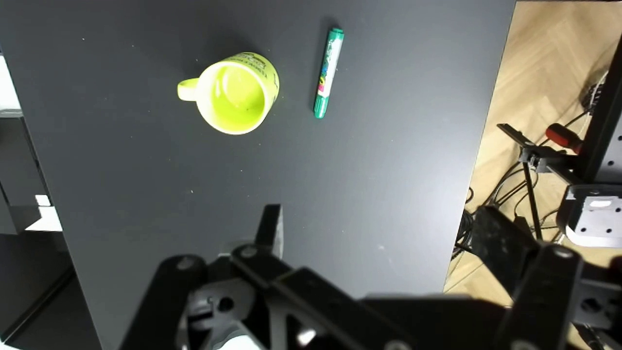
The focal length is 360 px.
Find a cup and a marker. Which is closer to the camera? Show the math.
Cup: at (234, 90), depth ≈ 50.3 cm
Marker: at (336, 34), depth ≈ 44.9 cm
Comparison: 44.9 < 50.3
Closer: marker
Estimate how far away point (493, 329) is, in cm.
8.5
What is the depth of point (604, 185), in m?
0.407
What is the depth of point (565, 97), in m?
1.229
